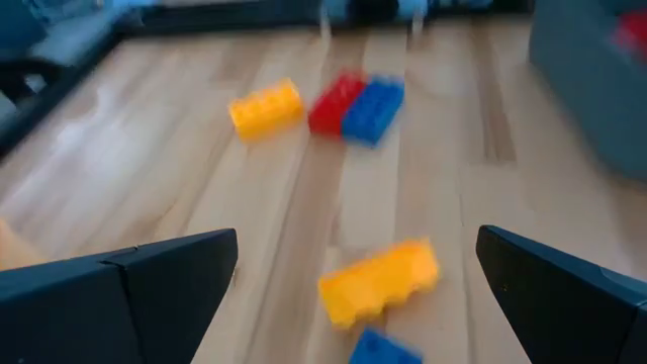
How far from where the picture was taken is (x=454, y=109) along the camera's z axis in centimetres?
28.4

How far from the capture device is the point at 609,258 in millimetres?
189

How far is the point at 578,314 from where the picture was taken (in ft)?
0.22

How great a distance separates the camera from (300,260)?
21.8 centimetres

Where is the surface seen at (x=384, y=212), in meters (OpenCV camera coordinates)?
(0.041, 0.020, 0.231)

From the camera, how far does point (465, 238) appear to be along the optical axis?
210mm

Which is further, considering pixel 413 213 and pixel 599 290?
pixel 413 213

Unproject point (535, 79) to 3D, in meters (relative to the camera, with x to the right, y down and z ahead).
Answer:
(0.187, -0.095, 0.291)

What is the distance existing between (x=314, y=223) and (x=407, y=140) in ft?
0.35

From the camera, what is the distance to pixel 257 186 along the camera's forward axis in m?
0.26

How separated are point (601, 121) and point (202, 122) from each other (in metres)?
0.33

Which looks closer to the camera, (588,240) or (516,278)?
(516,278)

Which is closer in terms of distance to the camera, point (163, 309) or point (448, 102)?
point (163, 309)

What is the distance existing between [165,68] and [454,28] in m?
0.35

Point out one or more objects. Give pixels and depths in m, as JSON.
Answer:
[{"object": "yellow block", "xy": [379, 281], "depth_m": 0.180}, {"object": "blue block", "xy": [373, 109], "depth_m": 0.271}, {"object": "red block", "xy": [334, 101], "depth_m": 0.284}]

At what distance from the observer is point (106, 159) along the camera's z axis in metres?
0.31

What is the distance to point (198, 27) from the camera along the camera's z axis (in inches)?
17.21

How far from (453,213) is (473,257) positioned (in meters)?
0.03
